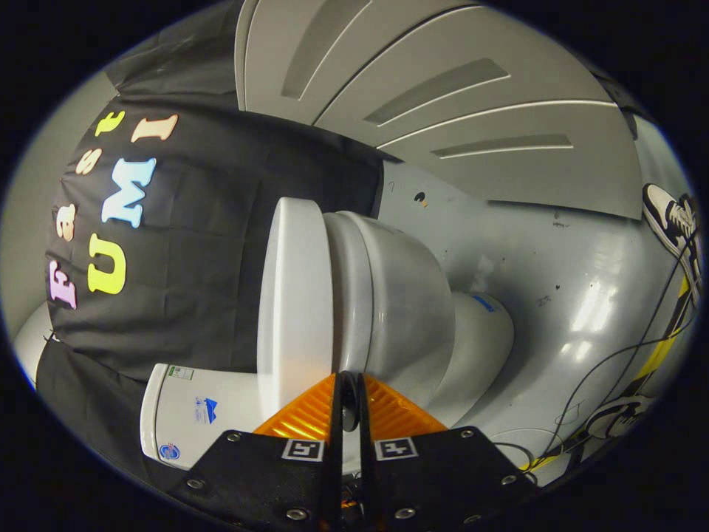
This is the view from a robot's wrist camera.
Looking at the cistern seen at 199,414 and the spot at 189,319, the camera sits closer to the cistern seen at 199,414.
In camera coordinates, the spot at 425,452 has a depth of 54 mm.
Between the spot at 399,169 and the spot at 523,413, the one that comes first in depth is the spot at 523,413.
